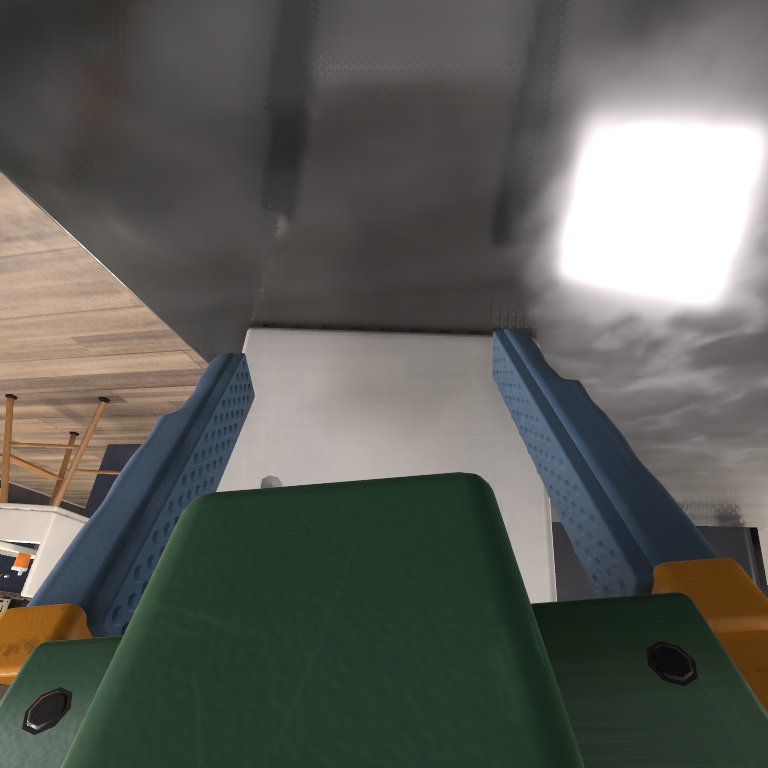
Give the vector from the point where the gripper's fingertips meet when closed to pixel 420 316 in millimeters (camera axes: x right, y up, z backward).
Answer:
(19, 20, -26)

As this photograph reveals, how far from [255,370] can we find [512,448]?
103mm

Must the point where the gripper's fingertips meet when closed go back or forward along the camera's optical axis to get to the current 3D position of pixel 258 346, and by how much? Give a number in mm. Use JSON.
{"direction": "forward", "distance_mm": 36}

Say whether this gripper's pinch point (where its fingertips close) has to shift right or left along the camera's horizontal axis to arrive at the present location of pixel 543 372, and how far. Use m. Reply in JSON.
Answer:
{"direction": "right", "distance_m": 0.047}

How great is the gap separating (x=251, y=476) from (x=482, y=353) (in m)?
0.098

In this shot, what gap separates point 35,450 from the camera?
3552mm

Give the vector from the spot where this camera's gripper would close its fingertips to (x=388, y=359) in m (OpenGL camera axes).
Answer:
(0.006, 0.003, -0.029)

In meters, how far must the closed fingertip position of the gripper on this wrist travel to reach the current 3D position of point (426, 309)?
0.037

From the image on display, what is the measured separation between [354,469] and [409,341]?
57 mm

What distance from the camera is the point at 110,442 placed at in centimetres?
325.2

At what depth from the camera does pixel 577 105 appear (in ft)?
0.381

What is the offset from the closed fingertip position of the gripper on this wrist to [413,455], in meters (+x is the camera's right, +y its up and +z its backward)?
(0.015, -0.032, -0.010)

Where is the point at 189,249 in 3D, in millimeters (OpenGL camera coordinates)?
(-66, 46, -171)

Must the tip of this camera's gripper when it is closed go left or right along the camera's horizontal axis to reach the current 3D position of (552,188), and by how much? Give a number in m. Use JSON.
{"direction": "right", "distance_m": 0.050}

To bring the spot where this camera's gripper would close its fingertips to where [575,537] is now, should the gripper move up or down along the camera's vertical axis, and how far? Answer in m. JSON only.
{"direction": "down", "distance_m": 0.038}

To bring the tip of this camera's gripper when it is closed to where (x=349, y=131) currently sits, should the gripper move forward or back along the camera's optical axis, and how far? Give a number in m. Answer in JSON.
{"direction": "back", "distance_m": 0.042}

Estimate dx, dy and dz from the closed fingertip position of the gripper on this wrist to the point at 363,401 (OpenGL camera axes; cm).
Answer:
(-0.3, -1.3, -2.1)

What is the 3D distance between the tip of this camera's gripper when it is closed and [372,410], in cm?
2.5

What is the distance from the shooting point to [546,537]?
163mm

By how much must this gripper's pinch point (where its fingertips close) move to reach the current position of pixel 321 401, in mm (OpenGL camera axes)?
(-19, -13, -22)
